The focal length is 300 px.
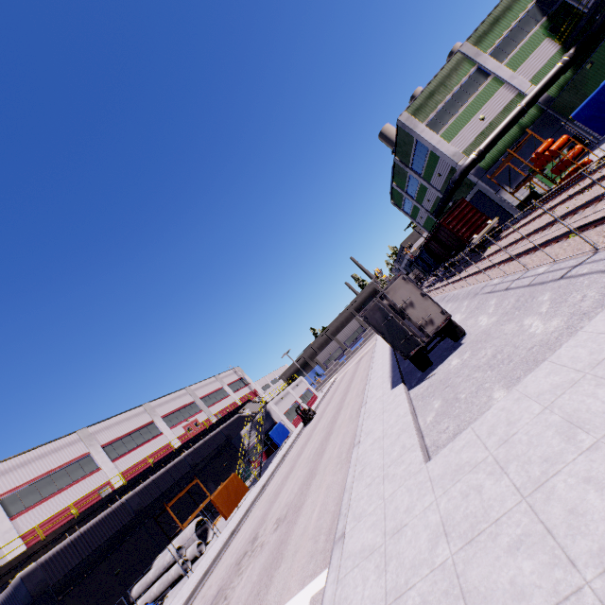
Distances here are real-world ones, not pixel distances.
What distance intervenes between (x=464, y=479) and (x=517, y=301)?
863 centimetres

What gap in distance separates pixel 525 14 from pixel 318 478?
42.0 meters

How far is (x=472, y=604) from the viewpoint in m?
3.38

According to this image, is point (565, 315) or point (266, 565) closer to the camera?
point (565, 315)

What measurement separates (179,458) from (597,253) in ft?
127

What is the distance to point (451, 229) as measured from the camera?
2880 cm

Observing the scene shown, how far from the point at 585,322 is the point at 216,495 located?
25.2m

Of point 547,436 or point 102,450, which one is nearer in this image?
point 547,436

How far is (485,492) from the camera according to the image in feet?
14.9

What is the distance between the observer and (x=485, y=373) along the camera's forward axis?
8898mm

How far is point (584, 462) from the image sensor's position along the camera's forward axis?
3639 millimetres

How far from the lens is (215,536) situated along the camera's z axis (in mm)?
23312

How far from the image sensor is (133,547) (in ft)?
80.2

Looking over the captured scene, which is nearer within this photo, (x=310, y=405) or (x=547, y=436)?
(x=547, y=436)

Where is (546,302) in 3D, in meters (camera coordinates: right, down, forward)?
(7.21, 0.01, 8.92)

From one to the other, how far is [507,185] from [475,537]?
3201 centimetres

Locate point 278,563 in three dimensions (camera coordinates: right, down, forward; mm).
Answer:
(-755, 8182, 9469)

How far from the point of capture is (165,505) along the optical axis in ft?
88.1

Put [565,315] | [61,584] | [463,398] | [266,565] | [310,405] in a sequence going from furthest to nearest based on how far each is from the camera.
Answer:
1. [310,405]
2. [61,584]
3. [266,565]
4. [463,398]
5. [565,315]

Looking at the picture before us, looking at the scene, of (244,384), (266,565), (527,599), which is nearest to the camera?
(527,599)

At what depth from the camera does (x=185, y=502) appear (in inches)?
1202

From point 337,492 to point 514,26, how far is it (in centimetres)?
4083

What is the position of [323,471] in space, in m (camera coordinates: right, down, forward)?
(0.97, 7.67, 13.74)
